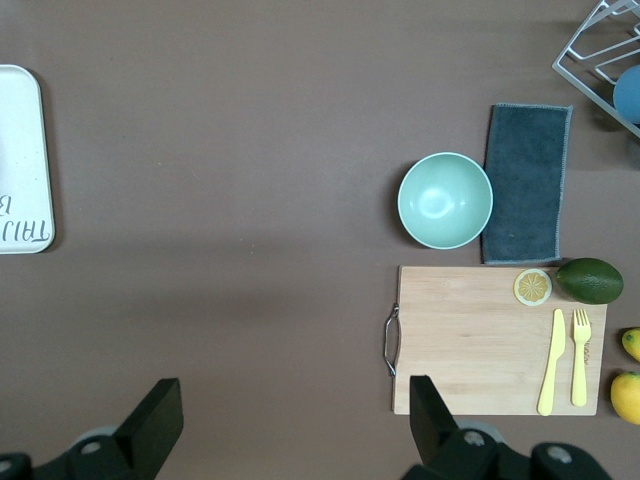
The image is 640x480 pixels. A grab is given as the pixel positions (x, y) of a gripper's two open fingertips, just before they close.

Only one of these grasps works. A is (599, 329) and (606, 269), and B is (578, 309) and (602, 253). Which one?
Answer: B

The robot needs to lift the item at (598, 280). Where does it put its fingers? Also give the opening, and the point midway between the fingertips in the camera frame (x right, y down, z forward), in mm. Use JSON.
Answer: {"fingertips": [[573, 307], [592, 251]], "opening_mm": 86, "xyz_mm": [381, 55, 561]}

